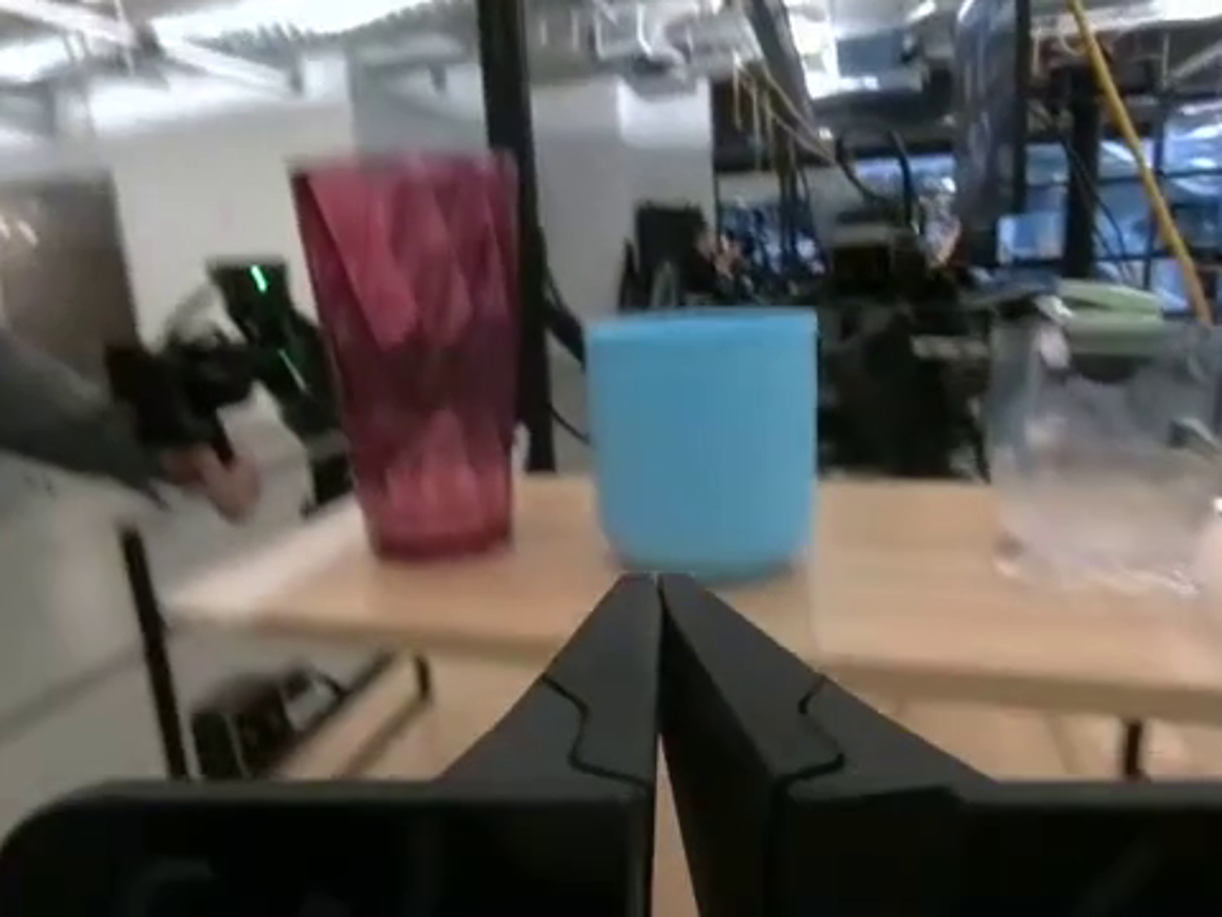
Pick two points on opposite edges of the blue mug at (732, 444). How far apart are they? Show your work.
Physical span: about 7.8 cm
Edge pixels: (594, 444), (815, 444)
Span in the image = 815 - 594 = 221 px
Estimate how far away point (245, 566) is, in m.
0.347
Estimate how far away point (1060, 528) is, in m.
0.269
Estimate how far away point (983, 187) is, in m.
1.170
